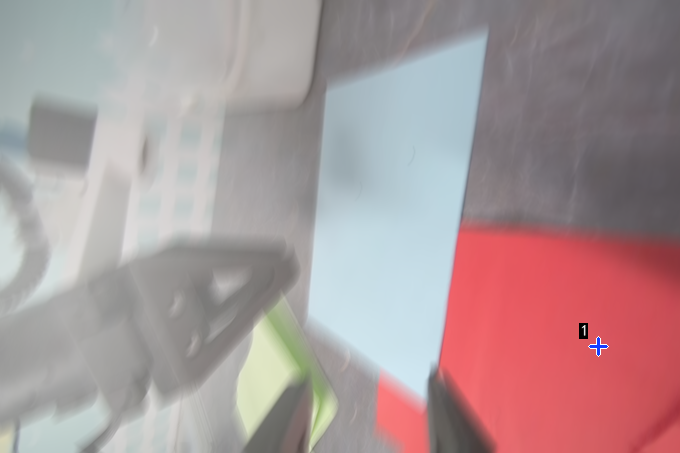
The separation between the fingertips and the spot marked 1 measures 106 mm.
